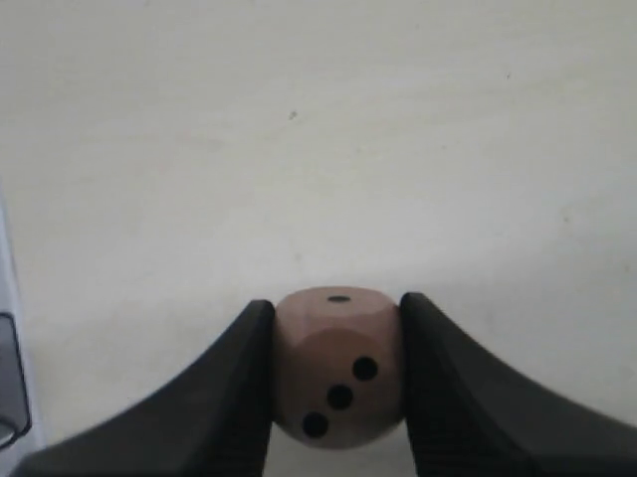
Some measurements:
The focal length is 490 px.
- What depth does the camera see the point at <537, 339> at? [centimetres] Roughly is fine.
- The camera is separated from the point at <537, 339> by 19 cm.
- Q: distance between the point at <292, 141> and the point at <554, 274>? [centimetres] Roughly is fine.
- The point at <292, 141> and the point at <554, 274> are 12 cm apart.
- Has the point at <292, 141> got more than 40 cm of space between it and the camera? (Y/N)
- N.
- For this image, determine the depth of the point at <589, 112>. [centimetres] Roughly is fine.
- Looking through the camera, the point at <589, 112> is about 21 cm away.
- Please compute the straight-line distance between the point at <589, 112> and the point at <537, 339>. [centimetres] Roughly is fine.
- From the point at <589, 112> to the point at <537, 339> it is 10 cm.
